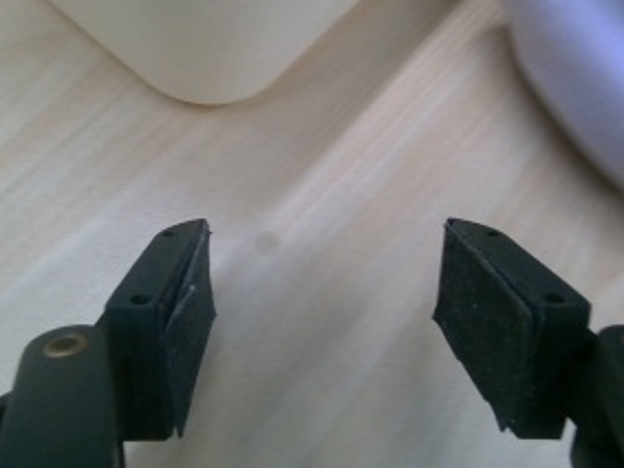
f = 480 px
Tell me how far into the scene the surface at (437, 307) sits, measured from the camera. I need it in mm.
107
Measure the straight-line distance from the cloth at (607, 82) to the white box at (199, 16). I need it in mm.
116
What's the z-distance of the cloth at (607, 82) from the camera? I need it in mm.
142
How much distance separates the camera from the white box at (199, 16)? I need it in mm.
103
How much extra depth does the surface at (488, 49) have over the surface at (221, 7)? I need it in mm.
66
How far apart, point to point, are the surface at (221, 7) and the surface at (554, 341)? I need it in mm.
89
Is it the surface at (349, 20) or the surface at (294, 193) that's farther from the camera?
surface at (349, 20)
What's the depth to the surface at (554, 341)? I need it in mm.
69
